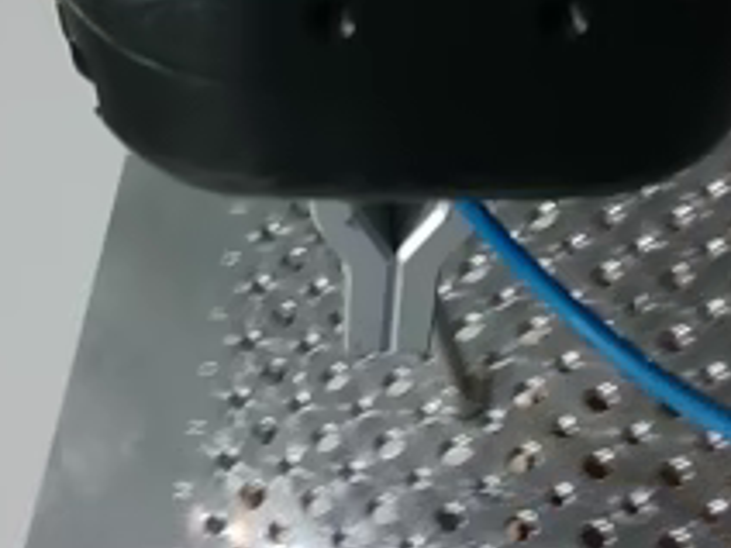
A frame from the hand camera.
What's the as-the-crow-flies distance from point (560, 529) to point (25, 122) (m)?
1.157 metres.
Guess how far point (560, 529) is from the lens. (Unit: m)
0.299 metres.
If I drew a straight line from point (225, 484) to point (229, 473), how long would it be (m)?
0.003 metres.
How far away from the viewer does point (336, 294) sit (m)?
0.343 metres.
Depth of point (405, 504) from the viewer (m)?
0.310 metres.
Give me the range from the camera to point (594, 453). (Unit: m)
0.306 metres.
